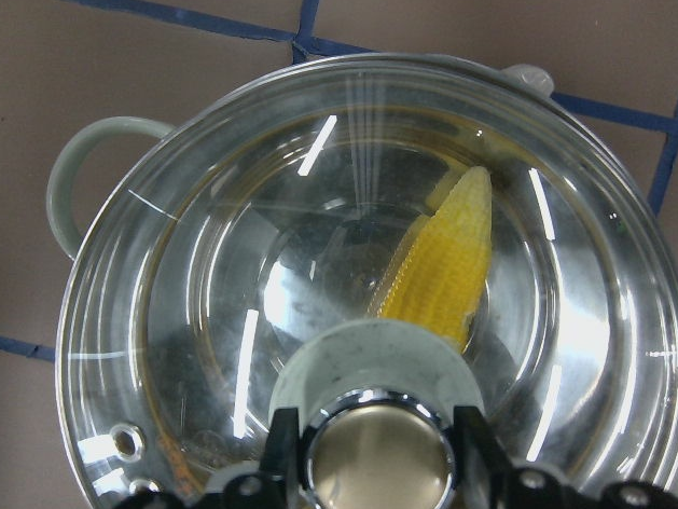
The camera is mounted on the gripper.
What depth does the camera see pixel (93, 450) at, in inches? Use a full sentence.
From where the picture was taken, pixel (93, 450) is about 7.8 inches away.
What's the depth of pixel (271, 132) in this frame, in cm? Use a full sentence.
The depth of pixel (271, 132) is 20.2 centimetres.
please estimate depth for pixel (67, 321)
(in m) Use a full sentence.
Pixel (67, 321) sits 0.191 metres from the camera.
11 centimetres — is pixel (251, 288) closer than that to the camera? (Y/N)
N
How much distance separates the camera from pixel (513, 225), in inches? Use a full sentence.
Looking through the camera, pixel (513, 225) is about 9.5 inches away.
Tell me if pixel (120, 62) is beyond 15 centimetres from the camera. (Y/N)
Y
